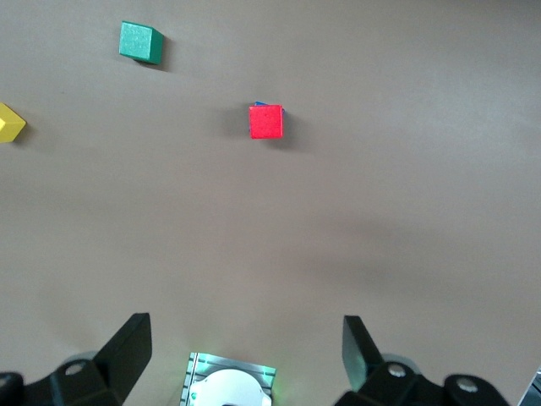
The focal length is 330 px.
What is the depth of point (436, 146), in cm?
60.4
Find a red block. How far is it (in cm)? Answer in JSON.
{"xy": [265, 123], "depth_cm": 50.4}
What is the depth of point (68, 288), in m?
0.676
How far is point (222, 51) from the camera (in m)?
0.560
